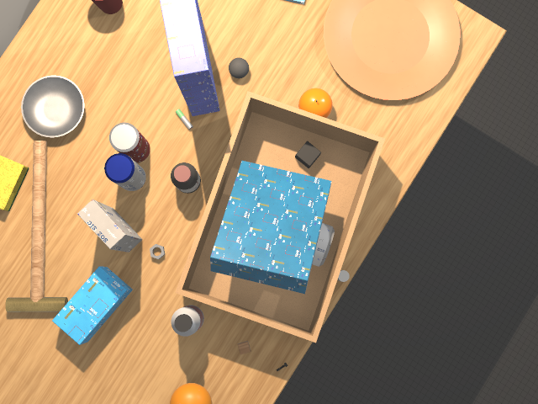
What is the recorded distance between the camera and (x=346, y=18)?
1.45 m

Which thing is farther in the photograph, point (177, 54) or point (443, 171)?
point (443, 171)

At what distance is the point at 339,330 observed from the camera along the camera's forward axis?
226.7 cm

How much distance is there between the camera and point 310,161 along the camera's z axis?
1.40 metres

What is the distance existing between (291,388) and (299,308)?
3.024 ft

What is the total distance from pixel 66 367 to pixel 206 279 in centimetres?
31.0

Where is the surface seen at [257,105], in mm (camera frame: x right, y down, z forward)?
(-21, -178, 1369)

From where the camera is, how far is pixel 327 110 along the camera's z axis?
1393 millimetres

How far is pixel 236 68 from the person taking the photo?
1.41 metres

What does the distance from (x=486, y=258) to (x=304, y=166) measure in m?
1.08

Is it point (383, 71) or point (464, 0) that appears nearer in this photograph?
point (383, 71)

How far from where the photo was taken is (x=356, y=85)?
1431 millimetres

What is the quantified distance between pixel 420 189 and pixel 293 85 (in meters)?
0.98

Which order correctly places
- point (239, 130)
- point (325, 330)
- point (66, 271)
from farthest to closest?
point (325, 330), point (66, 271), point (239, 130)

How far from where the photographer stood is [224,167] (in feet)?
4.30

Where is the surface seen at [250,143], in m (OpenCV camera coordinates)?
(-0.037, -0.113, 1.433)

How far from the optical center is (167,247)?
1.42 meters
